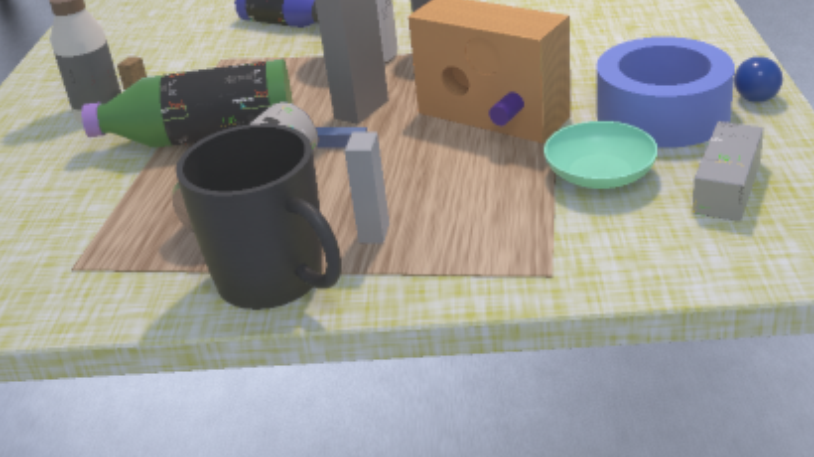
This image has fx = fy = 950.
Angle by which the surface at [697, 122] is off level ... 90 deg
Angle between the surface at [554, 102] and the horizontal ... 90 deg
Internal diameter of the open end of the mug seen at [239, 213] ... 8 cm
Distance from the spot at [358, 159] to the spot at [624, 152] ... 23 cm
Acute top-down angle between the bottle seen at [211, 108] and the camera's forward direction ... 89 deg
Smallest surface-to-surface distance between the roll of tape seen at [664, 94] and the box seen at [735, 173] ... 2 cm
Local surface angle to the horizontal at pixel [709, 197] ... 90 deg
